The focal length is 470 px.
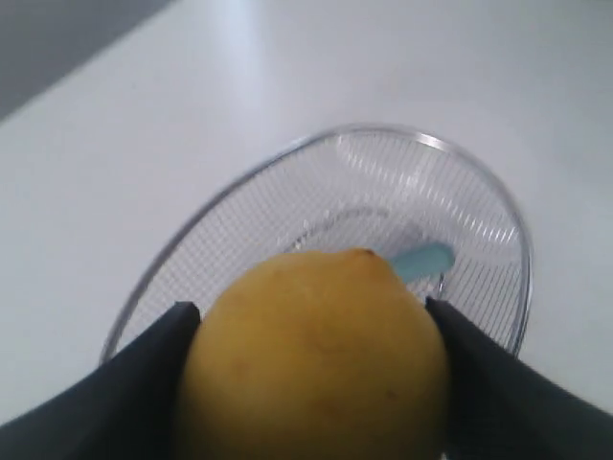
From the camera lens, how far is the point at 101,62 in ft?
1.611

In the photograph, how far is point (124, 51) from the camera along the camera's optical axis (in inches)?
19.61

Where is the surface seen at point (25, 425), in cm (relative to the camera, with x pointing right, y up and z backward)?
(-3.9, -3.1, -6.7)

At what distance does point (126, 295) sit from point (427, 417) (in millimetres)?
318

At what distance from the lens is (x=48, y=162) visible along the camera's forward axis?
43.0 centimetres

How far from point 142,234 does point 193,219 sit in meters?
0.084

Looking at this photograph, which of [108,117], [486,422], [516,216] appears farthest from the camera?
[108,117]

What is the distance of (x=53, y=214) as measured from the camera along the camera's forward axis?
403mm

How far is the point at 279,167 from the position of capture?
342 mm

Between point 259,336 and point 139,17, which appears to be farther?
point 139,17

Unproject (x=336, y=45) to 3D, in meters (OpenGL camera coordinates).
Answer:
(0.033, 0.170, -0.494)

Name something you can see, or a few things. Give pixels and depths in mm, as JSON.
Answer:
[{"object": "lemon", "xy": [316, 383], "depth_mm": 80}]

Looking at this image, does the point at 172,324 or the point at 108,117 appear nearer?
the point at 172,324

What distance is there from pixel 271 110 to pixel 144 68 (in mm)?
145

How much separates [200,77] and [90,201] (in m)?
0.163

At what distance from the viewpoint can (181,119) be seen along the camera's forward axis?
0.446m

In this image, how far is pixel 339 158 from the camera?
1.134ft

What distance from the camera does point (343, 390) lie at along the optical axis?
8.0cm
